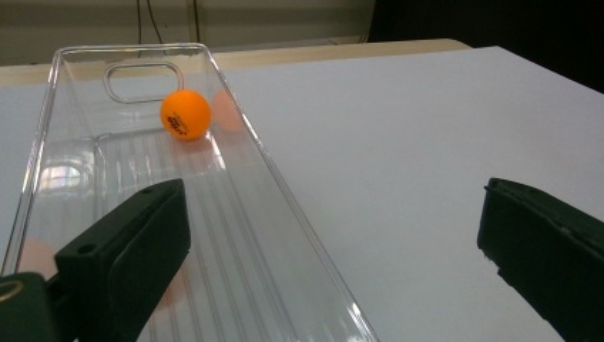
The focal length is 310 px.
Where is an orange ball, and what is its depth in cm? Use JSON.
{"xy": [185, 116], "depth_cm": 24.2}
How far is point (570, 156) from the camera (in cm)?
33.2
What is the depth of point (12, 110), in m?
0.272
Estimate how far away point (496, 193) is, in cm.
8.1
